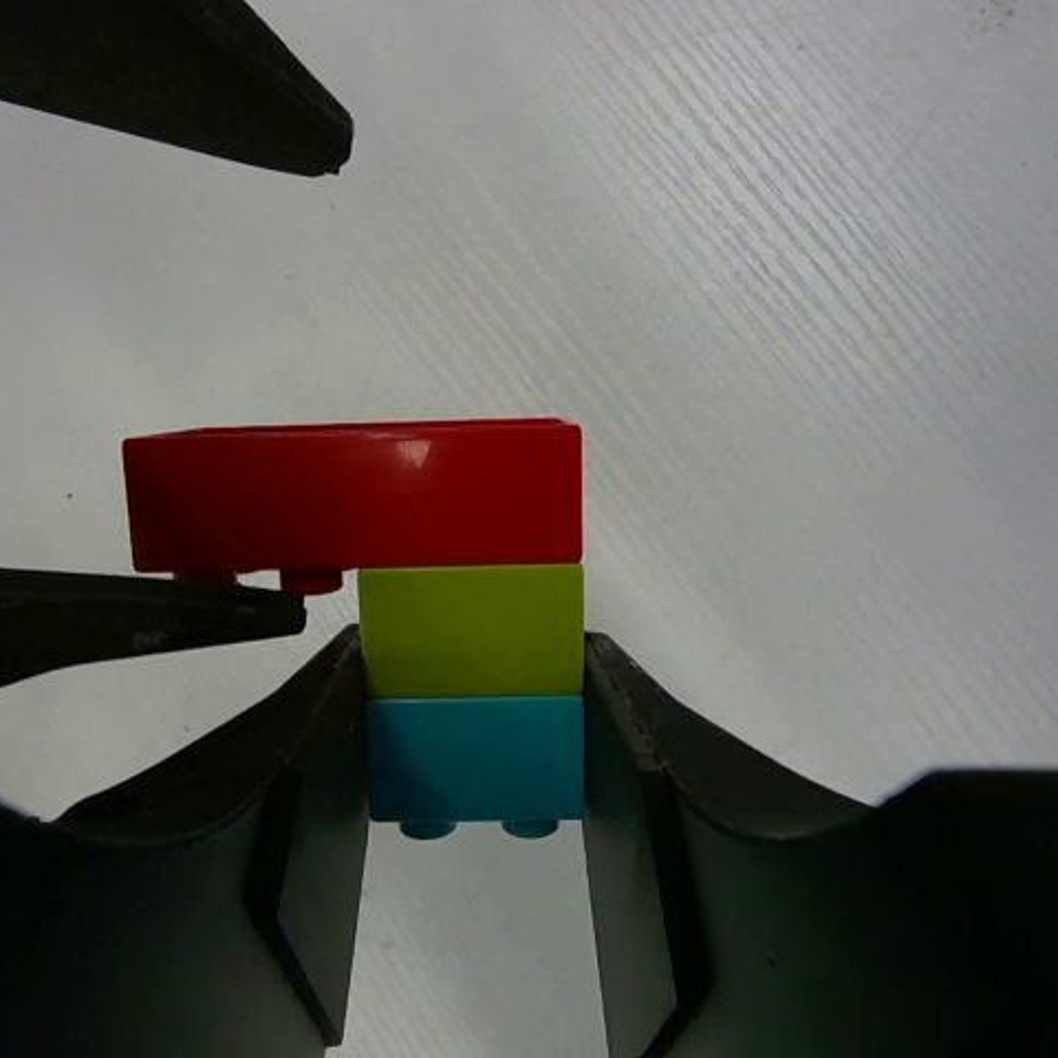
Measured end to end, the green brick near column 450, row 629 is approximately 3cm.
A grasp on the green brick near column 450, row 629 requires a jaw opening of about 2cm.
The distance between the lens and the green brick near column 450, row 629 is 12cm.
